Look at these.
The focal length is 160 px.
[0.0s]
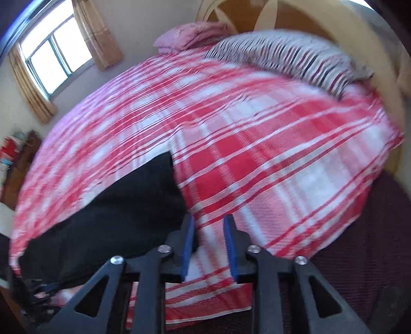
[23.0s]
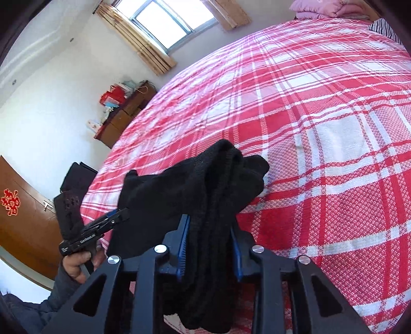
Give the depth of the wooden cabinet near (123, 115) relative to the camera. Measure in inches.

73.0 inches

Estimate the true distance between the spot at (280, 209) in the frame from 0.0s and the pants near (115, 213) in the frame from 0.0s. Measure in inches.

7.7 inches

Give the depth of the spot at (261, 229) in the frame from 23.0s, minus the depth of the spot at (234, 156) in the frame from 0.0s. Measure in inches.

-2.8 inches

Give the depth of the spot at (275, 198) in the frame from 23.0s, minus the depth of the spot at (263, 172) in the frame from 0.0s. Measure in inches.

-1.6 inches

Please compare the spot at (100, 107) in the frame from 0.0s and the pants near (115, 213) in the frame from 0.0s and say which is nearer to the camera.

The pants near (115, 213) in the frame from 0.0s

